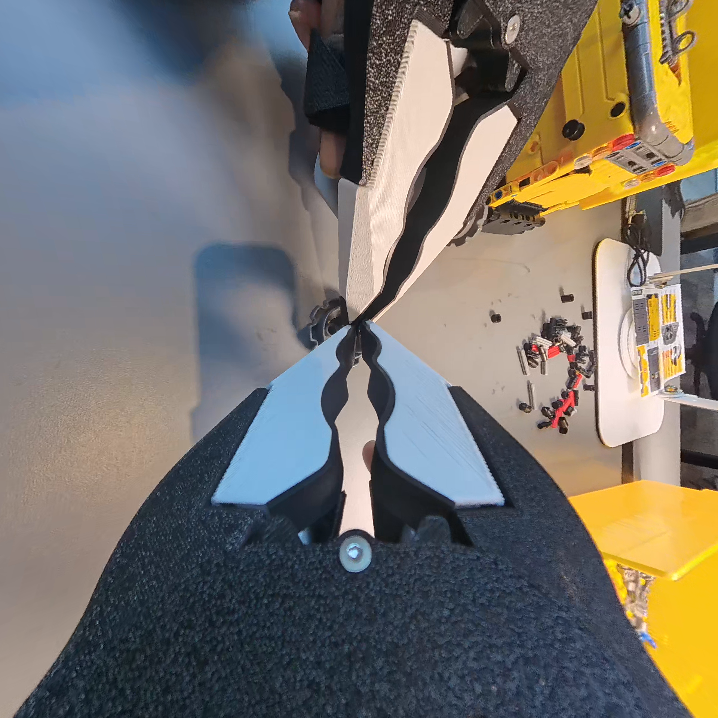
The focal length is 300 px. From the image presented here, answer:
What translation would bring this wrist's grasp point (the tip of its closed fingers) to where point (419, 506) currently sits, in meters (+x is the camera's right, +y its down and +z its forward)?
(0.013, 0.047, -0.086)

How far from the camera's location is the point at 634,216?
35.6 cm

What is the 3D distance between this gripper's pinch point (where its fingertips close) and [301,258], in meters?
0.056

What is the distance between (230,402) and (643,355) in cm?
43.8

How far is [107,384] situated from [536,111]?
8.27 inches

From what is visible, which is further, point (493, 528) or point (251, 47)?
point (251, 47)

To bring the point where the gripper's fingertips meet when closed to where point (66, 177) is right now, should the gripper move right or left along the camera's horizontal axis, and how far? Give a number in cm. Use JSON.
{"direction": "left", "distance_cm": 12.0}

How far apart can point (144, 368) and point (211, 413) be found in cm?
3.5

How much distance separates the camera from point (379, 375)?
0.335ft

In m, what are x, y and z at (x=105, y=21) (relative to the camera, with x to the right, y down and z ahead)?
(-0.109, -0.145, 0.129)

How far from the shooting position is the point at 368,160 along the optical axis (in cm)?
9.5

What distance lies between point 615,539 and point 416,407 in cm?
21.7

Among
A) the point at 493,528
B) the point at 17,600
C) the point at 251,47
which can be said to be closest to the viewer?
the point at 493,528

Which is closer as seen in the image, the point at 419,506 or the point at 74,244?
the point at 419,506

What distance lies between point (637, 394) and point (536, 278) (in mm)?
224

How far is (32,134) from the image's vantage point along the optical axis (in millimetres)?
118

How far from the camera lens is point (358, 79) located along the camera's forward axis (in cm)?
8.3

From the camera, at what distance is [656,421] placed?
1.267ft

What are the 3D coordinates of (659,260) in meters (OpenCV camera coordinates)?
(0.403, -0.133, 0.404)

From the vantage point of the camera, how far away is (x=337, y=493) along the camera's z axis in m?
0.079

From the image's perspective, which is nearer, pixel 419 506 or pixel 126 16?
pixel 419 506

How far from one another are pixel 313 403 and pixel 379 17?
0.327ft

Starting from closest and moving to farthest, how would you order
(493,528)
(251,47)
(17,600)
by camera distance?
(493,528) → (17,600) → (251,47)

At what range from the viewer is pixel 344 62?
0.093 metres

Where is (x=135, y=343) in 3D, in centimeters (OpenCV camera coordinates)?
(-9.9, -0.7, 13.4)

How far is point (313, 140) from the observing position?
0.174 meters

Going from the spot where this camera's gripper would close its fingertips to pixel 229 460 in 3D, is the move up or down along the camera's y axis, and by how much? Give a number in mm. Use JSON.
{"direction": "down", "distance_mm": 39}
